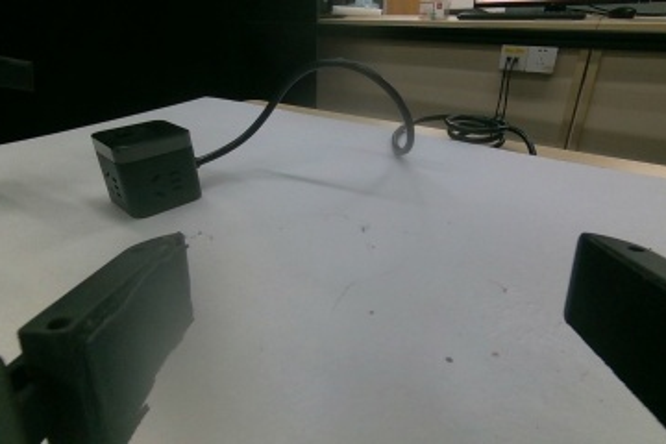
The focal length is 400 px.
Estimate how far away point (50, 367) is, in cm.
5.6
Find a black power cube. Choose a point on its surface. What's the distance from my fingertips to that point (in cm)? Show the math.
Where the fingertips would meet: at (373, 245), depth ≈ 11.2 cm
Black power cube: at (145, 150), depth ≈ 28.9 cm
Ahead = object depth - fingertip depth = 28.9 - 11.2 = 17.7 cm
Right of the fingertips ≈ -15.1 cm
Down from the fingertips ≈ -5.8 cm
Straight-line distance = sqrt(ahead^2 + right^2 + down^2) = sqrt(17.7^2 + (-15.1)^2 + (-5.8)^2) = 24.0 cm
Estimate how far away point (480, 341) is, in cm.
19.1
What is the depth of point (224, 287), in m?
0.232
